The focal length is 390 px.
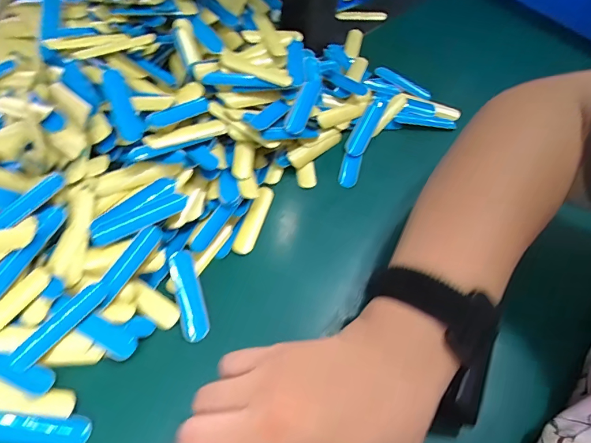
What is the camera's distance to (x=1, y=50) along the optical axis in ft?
1.10

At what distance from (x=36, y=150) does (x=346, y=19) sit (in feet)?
1.26

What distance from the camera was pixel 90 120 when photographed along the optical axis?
0.891ft

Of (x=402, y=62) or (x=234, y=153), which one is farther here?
(x=402, y=62)

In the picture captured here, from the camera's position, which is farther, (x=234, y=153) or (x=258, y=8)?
(x=258, y=8)

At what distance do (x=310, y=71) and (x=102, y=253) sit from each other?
0.24 m

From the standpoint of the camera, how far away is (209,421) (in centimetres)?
18.1

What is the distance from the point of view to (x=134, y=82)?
0.30 m

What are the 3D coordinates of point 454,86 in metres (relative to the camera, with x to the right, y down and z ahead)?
(0.323, -0.275, 0.797)

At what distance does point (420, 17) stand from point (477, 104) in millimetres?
330

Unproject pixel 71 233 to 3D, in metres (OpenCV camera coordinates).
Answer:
(-0.146, 0.008, 0.255)

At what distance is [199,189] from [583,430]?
0.28m

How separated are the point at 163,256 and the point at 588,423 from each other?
0.27 m

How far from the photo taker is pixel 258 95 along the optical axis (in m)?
0.33

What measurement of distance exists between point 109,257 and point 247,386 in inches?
5.20

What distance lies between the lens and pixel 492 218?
0.31 m

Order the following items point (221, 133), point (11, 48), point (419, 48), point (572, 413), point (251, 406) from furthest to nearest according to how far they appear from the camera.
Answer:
1. point (419, 48)
2. point (11, 48)
3. point (221, 133)
4. point (572, 413)
5. point (251, 406)

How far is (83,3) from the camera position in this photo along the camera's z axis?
1.113 feet

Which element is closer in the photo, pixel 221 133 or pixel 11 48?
pixel 221 133

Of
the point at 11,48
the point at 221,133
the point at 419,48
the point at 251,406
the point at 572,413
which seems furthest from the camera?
the point at 419,48

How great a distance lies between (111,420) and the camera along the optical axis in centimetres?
22.9

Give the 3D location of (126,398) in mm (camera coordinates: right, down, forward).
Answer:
(-101, 106, 236)

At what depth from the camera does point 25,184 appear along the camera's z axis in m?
0.26
